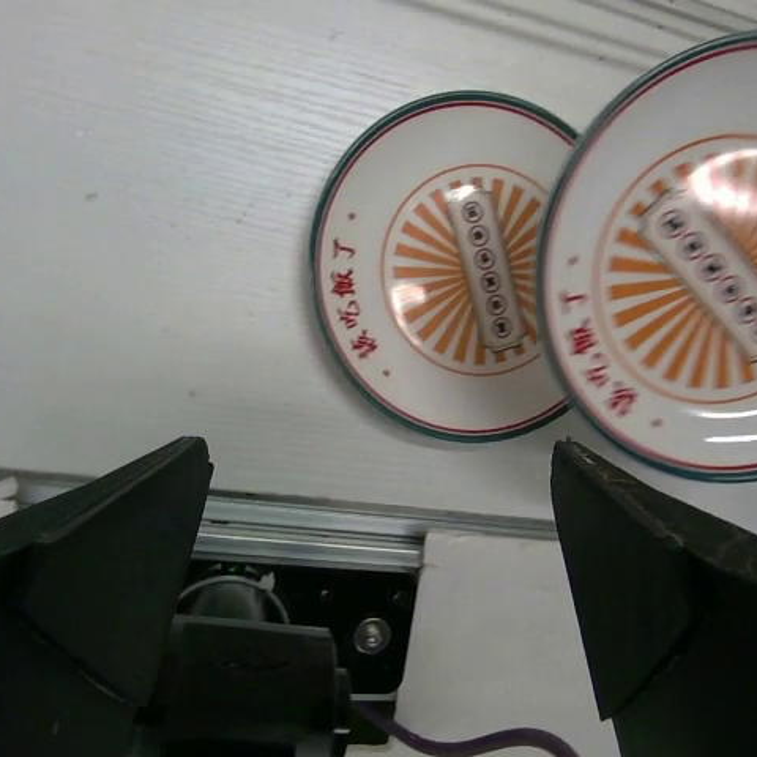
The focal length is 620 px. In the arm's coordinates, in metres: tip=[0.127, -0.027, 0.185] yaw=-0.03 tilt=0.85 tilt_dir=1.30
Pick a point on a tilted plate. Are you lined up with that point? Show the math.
Tilted plate: pixel (734, 261)
Going straight down, the gripper lands at: (298, 395)
Offset right in the picture ≈ 0.168 m
Offset up in the picture ≈ 0.061 m
Picture right, in the arm's axes = (cos(yaw), sin(yaw)) = (cos(-0.03), sin(-0.03)) = (1.000, -0.030)
Picture up, in the arm's axes = (-sin(yaw), cos(yaw)) = (0.030, 1.000)
Move = offset right × picture right + offset up × picture up = 0.168 × (1.000, -0.030) + 0.061 × (0.030, 1.000) = (0.170, 0.056) m
Goal = tip + move = (0.127, -0.027) + (0.170, 0.056) = (0.297, 0.029) m
Length of the move = √(0.170² + 0.056²) = 0.179 m
Lined up (within 0.02 m)? 0.179 ≥ 0.02, so no
